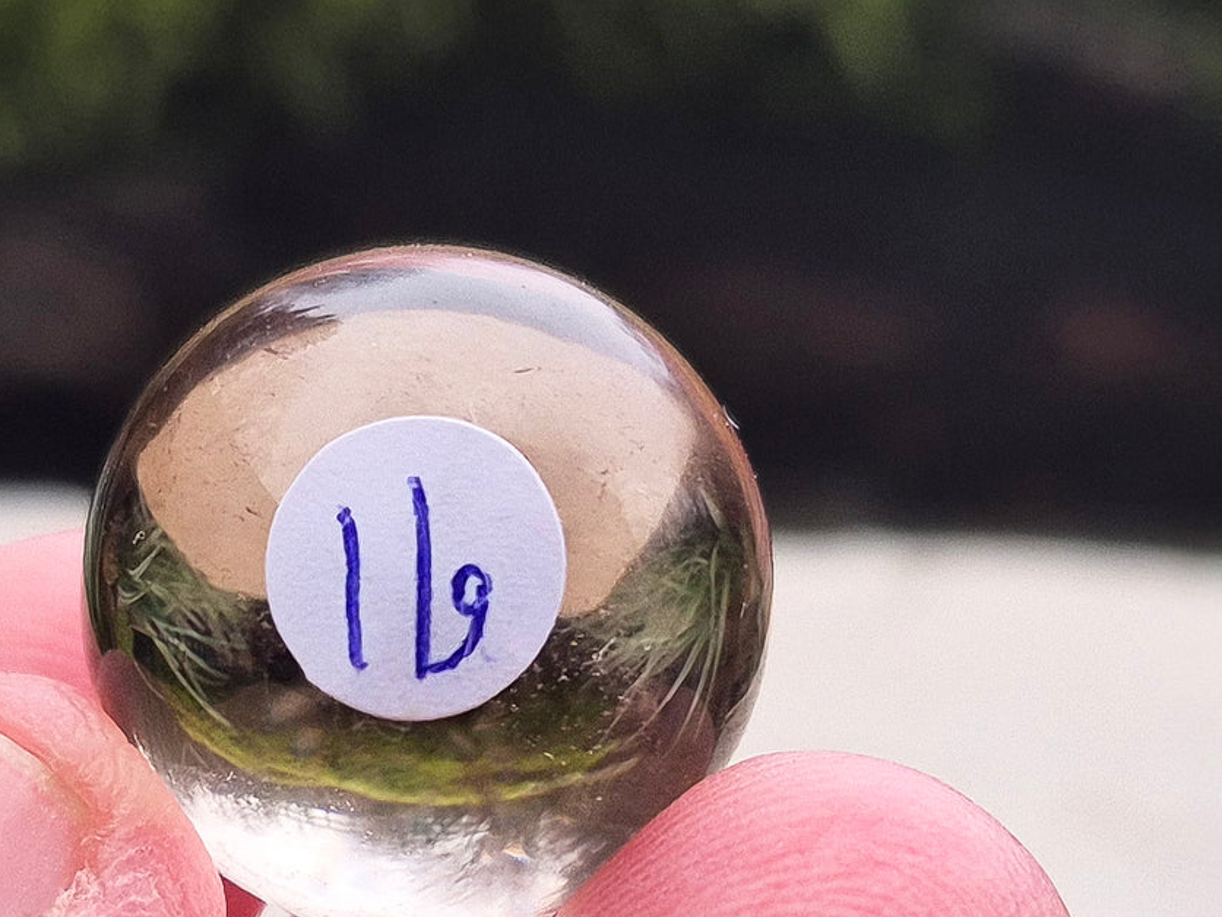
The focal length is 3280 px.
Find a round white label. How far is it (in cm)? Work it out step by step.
Location: (415, 568)
Edges: (328, 692), (505, 440)
Size in the image = sqrt((505 - 328)^2 + (692 - 440)^2) = 308 px
Physical size: about 1.0 cm
Distance = focal length * physical size / size in the image = 3280 * 1.0 / 308 = 10.6 cm
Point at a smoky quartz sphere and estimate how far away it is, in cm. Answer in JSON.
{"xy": [424, 590], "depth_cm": 10.6}
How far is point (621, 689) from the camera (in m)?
0.108
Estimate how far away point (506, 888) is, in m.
0.110
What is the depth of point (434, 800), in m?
0.108
